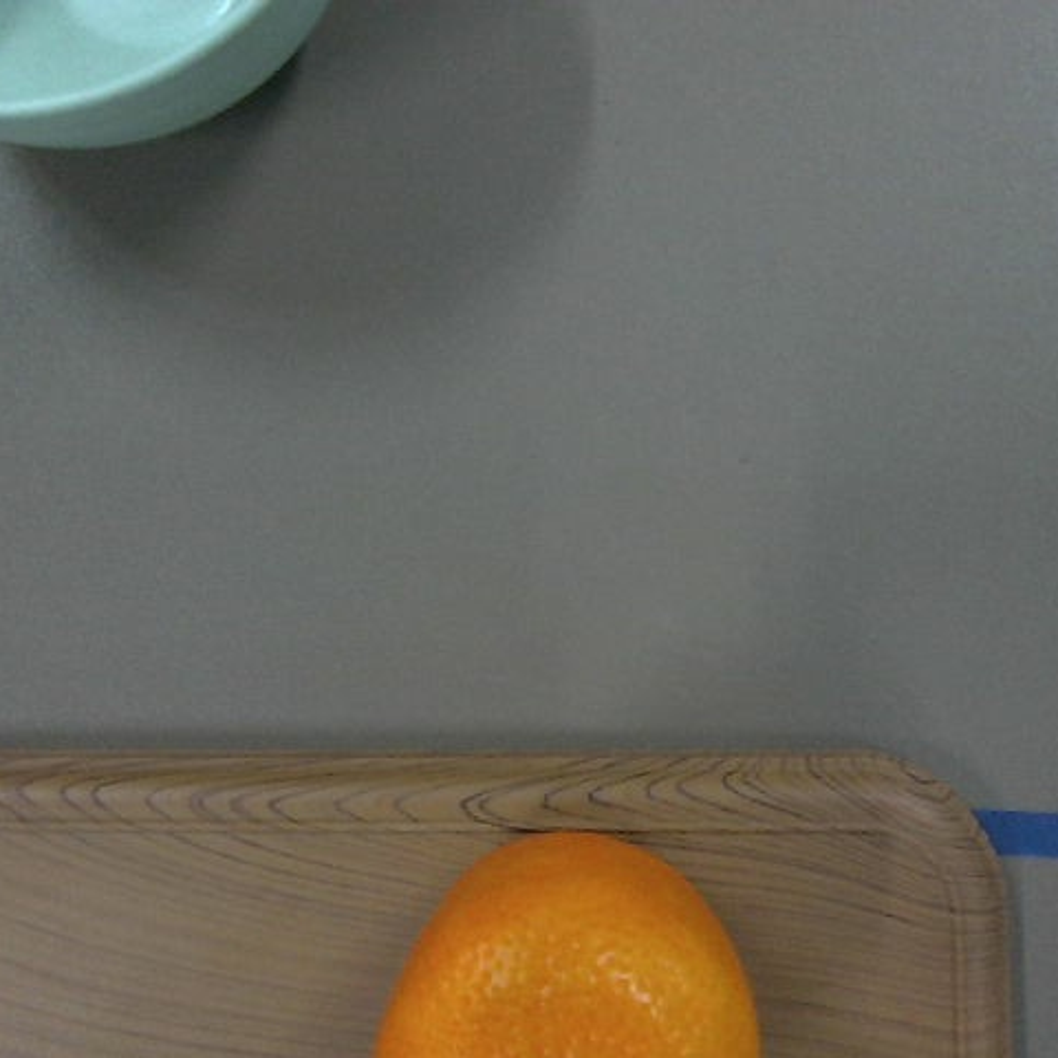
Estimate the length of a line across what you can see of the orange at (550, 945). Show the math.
Actual size ~ 5.9 cm
Endpoints: (415, 945), (732, 945)
Apparent size = 732 - 415 = 317 px
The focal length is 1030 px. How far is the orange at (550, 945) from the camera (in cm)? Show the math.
Distance = focal length * actual size / apparent size = 1030 * 5.9 / 317 = 19.2 cm
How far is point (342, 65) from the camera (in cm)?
24.8
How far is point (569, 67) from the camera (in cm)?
24.7
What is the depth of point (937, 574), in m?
0.238
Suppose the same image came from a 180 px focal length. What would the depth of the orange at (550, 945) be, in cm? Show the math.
Distance = focal length * actual size / apparent size = 180 * 5.9 / 317 = 3.4 cm
